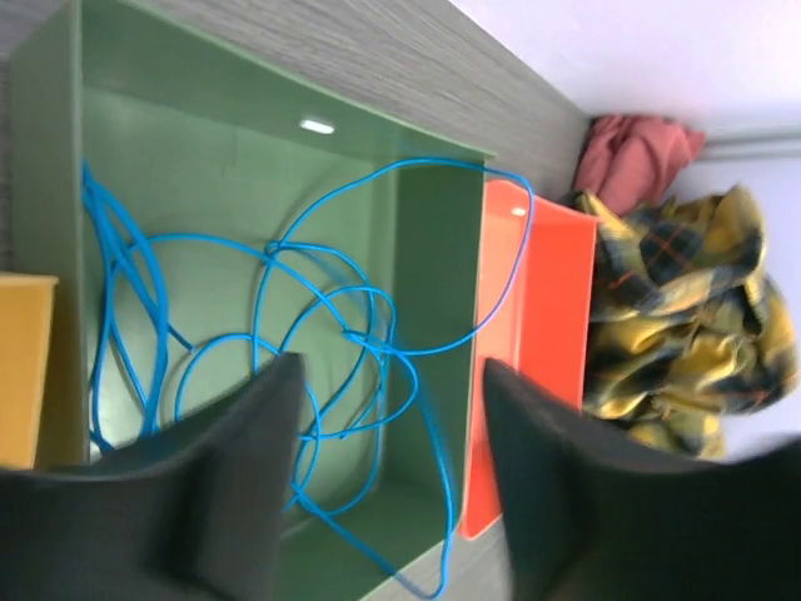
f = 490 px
how much to nudge the hand left or right for the orange bin at pixel (538,331)
A) 121 mm left B) 121 mm right
B
Estimate the straight-line distance from the gripper tips to the green tray at pixel (182,122).
A) 64 mm B) 120 mm C) 417 mm D) 223 mm
B
Looking at this photo, what's the depth of the orange bin at pixel (538,331)?
A) 99 mm B) 416 mm C) 853 mm D) 203 mm
B
